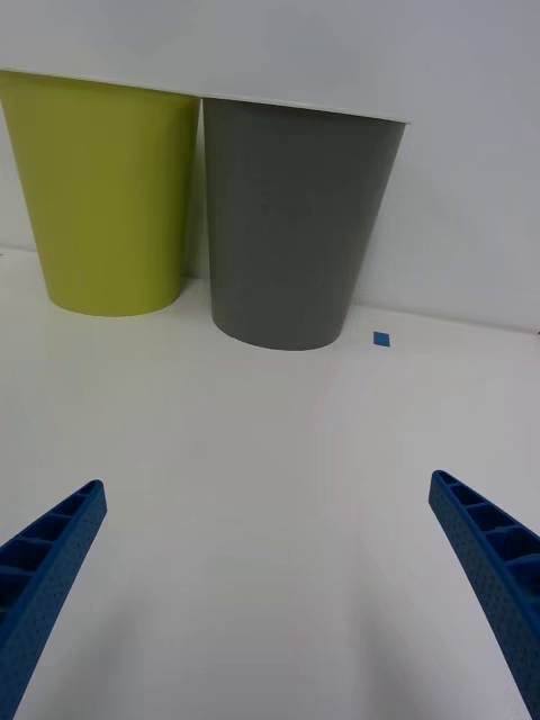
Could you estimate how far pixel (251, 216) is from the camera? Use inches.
16.1
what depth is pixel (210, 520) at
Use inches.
10.7
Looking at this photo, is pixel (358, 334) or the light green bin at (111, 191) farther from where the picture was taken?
pixel (358, 334)
